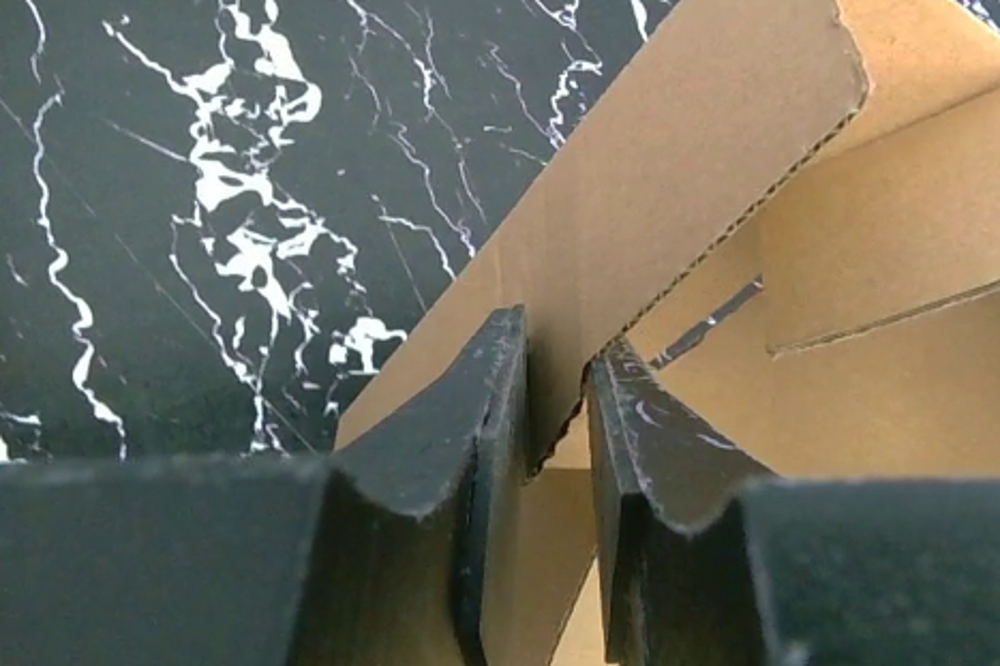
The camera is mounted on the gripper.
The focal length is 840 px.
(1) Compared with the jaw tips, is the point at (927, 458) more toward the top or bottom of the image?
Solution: Bottom.
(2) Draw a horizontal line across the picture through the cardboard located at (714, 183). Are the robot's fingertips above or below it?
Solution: Below.
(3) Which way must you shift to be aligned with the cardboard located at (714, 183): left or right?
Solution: Right.
